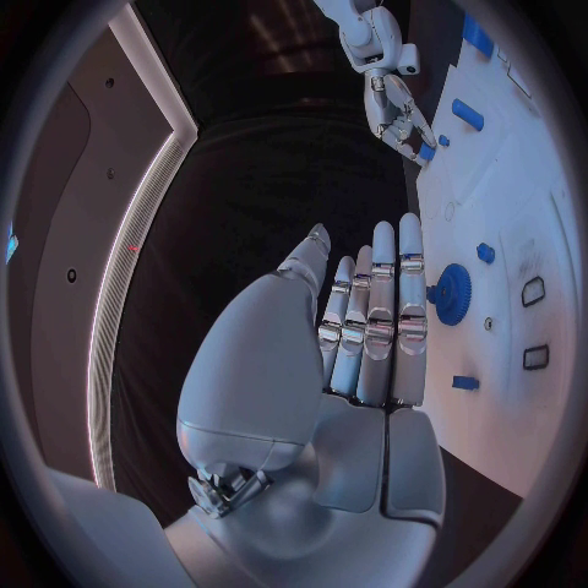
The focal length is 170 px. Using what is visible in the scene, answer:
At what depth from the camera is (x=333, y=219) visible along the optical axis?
0.64m

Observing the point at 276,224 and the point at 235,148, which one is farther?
the point at 235,148

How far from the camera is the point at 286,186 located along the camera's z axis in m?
0.72

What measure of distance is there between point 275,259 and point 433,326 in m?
0.56

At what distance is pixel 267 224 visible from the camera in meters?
0.69

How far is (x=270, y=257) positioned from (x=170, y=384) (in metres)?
0.69

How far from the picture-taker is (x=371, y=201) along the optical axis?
62.5 centimetres

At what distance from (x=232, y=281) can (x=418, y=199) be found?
0.67 meters

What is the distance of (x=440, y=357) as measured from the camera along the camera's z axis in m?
0.16

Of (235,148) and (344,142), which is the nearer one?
(344,142)

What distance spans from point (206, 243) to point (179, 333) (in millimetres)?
381

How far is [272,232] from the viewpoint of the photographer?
2.218 ft

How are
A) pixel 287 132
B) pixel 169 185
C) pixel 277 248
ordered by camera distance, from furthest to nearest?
pixel 169 185, pixel 287 132, pixel 277 248

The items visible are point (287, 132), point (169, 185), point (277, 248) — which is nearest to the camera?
point (277, 248)

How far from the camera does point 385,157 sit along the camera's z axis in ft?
2.17

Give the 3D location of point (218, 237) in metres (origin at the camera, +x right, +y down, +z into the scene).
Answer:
(-0.379, -0.221, 0.736)

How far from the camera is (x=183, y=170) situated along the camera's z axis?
3.288 ft

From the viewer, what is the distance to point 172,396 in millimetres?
614

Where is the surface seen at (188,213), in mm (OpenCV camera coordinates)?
(-664, -391, 841)

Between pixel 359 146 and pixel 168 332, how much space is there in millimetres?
1243

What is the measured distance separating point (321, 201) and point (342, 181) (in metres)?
0.13

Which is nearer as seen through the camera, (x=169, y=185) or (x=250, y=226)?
(x=250, y=226)

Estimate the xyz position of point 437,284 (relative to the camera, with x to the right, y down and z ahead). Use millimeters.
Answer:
(182, -10, 170)
